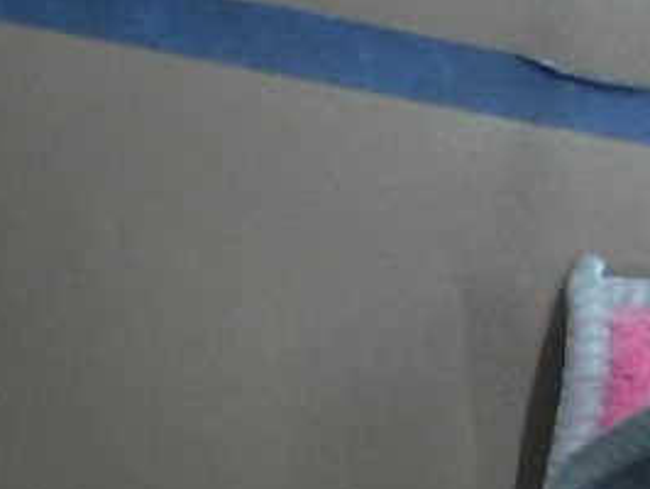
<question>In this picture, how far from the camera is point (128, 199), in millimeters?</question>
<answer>about 166 millimeters</answer>
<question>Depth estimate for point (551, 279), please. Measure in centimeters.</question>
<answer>about 17.3 centimeters</answer>
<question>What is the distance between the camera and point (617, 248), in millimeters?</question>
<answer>about 175 millimeters</answer>
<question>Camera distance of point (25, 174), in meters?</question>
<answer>about 0.165 meters</answer>
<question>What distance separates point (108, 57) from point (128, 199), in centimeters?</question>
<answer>about 2.0 centimeters</answer>
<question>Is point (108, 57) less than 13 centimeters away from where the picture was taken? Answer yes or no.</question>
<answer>no</answer>
